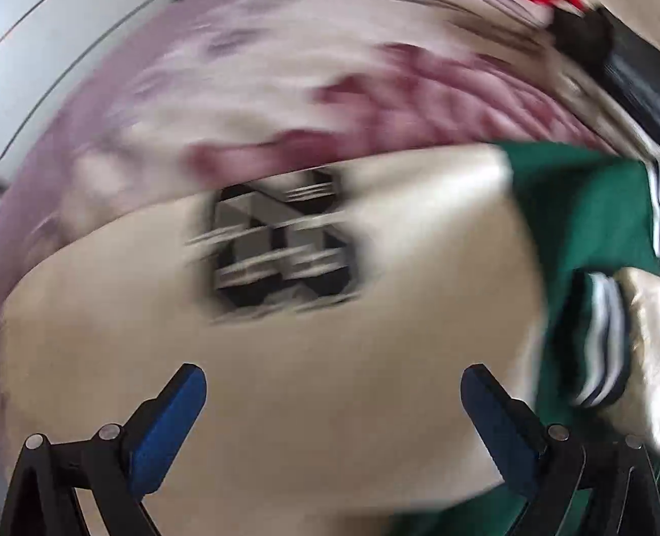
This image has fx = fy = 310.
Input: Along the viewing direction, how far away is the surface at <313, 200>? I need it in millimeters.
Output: 204 millimeters
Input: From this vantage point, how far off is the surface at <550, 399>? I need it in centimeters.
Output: 15.5 centimeters
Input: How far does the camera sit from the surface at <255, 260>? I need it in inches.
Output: 7.5 inches
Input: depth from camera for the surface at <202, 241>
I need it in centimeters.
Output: 19.8 centimeters
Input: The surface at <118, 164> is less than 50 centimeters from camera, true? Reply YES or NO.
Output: YES
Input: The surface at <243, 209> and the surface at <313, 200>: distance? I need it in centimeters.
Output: 4.9 centimeters
